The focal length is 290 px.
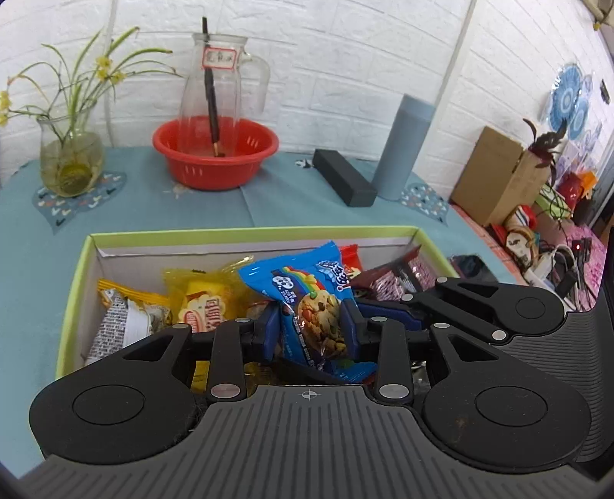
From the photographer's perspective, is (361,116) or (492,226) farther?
(492,226)

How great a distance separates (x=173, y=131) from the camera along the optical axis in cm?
37.7

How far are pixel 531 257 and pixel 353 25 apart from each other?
70.0cm

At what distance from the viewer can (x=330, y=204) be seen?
16.88 inches

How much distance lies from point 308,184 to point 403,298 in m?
0.327

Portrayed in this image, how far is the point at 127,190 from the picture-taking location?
333 mm

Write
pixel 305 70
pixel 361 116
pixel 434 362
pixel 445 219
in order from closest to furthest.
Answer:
pixel 434 362
pixel 305 70
pixel 445 219
pixel 361 116

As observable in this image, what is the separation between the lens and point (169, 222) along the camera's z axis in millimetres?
314

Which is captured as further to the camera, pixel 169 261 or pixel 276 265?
pixel 169 261

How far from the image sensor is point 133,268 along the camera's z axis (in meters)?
0.181

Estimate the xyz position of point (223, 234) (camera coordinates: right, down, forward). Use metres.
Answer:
(-0.062, -0.004, 0.193)

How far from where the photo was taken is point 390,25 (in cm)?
41.5

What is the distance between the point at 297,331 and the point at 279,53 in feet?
1.496

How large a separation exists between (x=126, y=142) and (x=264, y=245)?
0.403 meters

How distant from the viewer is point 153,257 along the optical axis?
18.2cm

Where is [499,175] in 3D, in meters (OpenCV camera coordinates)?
(0.499, -0.176, 0.638)

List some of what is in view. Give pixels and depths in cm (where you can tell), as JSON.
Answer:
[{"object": "grey cylinder", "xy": [403, 146], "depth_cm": 43.3}, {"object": "blue cookie packet", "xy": [307, 284], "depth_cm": 14.8}, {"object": "black box", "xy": [344, 177], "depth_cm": 44.8}, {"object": "red basin", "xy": [214, 174], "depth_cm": 34.8}, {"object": "green-rimmed cardboard box", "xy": [250, 232], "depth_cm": 20.0}, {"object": "flower vase", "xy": [71, 161]}]

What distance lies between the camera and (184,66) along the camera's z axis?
36.4cm
